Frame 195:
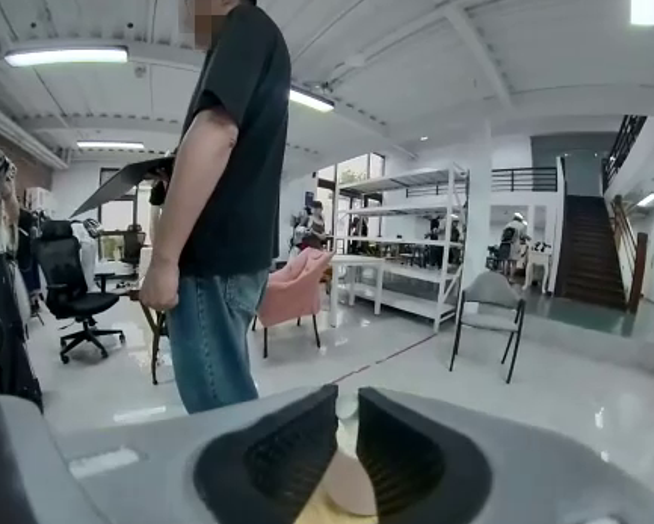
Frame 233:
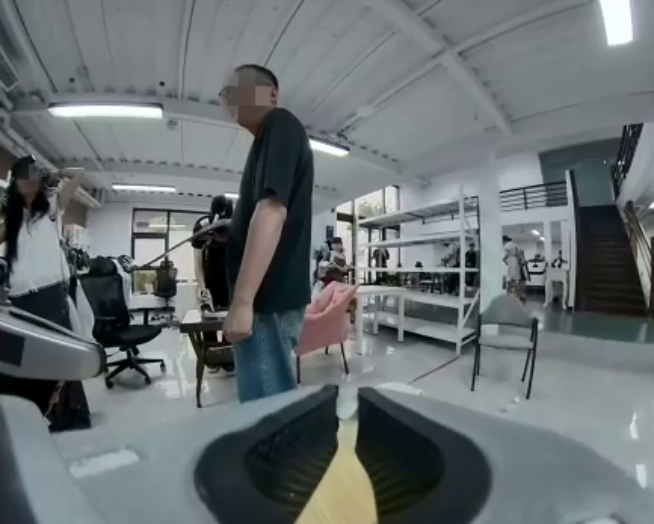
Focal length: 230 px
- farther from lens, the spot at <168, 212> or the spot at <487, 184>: The spot at <168, 212>.
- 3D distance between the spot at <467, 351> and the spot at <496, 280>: 3.2ft.
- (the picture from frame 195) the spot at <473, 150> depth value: 8.1ft.
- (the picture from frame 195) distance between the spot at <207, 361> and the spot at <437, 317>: 8.2ft.
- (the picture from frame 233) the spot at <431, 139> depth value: 9.9ft.
